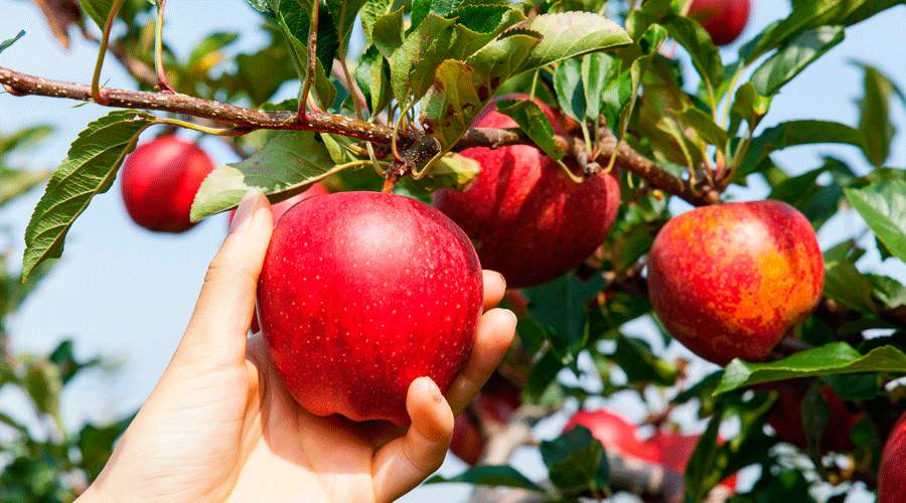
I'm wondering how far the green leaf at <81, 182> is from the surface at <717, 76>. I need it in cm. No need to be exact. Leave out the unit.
32

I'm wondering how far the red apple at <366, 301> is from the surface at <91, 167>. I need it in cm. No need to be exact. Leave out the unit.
11

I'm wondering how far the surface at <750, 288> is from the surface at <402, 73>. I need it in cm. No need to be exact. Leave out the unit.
19

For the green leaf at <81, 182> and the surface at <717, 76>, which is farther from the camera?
surface at <717, 76>

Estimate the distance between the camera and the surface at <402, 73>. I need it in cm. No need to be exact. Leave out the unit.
37

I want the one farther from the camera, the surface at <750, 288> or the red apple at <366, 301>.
surface at <750, 288>

